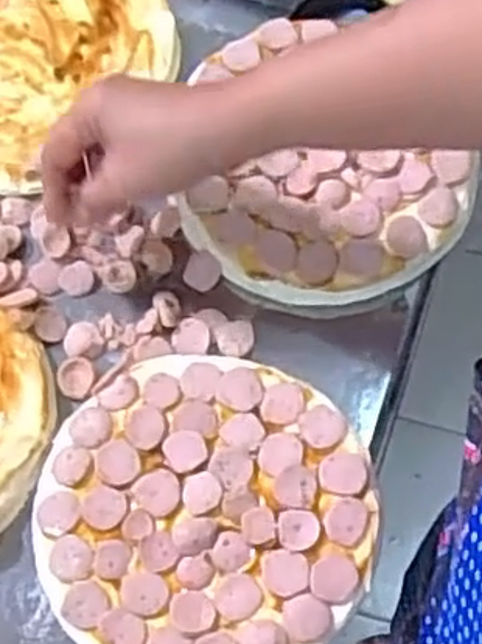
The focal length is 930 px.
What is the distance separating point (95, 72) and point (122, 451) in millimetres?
273

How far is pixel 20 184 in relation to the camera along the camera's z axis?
0.647 metres

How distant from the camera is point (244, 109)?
500mm

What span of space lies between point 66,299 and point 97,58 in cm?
17.3

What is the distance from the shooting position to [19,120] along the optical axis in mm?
655

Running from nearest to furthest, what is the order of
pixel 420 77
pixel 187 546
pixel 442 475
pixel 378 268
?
pixel 420 77
pixel 187 546
pixel 378 268
pixel 442 475

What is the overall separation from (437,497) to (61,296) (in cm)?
90.9

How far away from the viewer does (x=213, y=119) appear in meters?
0.506

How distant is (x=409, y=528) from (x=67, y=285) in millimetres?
886

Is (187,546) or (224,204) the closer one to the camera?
(187,546)

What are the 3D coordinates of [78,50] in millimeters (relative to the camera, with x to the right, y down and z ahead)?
(-112, -182, 678)

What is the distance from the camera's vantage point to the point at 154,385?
0.568m

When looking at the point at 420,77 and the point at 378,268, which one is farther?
the point at 378,268

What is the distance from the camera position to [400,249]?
0.601m

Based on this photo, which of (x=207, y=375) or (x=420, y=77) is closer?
(x=420, y=77)

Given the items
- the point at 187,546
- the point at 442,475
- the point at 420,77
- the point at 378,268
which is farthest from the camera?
the point at 442,475

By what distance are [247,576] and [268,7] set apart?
1.471ft

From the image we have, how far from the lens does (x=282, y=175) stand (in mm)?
621

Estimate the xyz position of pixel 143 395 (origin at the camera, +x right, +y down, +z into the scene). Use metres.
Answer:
(-0.059, 0.046, 0.566)

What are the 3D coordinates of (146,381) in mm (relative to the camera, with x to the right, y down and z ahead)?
(-58, 38, 576)

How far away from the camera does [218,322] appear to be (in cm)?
59.9

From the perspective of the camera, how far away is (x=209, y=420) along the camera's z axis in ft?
1.823

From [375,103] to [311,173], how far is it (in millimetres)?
138
